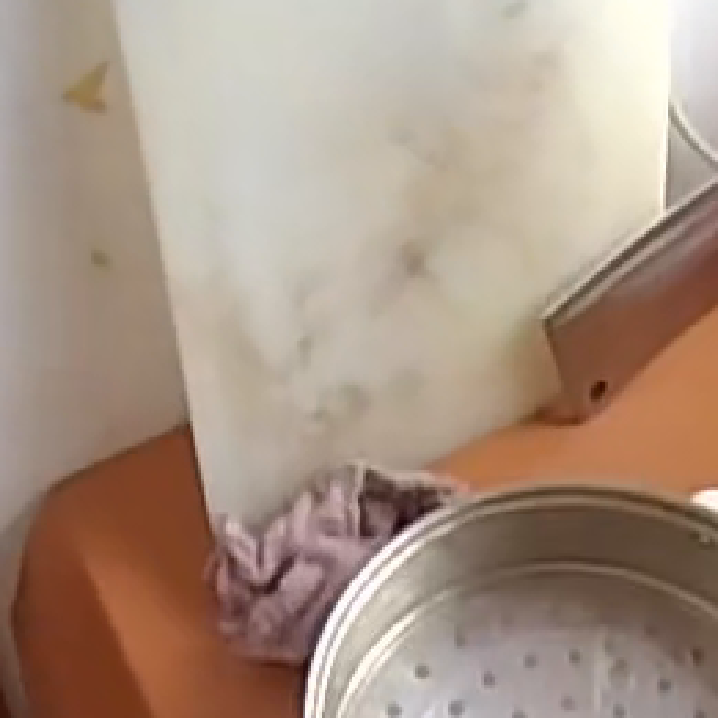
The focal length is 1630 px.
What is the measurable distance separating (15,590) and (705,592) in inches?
13.65

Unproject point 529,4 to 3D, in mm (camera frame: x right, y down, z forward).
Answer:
(72, -151, 681)

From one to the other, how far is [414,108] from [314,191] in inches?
2.17

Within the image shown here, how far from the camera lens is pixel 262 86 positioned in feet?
2.093

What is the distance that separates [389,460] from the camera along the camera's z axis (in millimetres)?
787

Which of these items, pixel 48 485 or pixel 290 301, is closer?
pixel 290 301

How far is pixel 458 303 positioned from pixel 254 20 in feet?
0.633

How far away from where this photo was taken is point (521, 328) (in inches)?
30.92

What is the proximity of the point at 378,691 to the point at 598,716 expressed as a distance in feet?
0.322

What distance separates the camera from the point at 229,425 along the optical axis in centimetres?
73.1

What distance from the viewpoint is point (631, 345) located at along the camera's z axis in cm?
83.5

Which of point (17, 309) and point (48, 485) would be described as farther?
point (48, 485)

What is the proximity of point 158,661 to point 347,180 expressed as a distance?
0.236 m

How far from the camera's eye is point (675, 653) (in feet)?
2.467

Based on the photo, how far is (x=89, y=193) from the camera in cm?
69.7

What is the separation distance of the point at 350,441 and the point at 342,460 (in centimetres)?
1.0

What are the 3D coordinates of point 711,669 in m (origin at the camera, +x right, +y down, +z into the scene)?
(0.160, 0.141, 0.747)

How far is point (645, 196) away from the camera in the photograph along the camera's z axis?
0.789 meters

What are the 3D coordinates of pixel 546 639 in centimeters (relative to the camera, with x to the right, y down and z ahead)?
(8.6, 12.8, 75.3)

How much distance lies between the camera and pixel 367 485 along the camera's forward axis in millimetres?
774
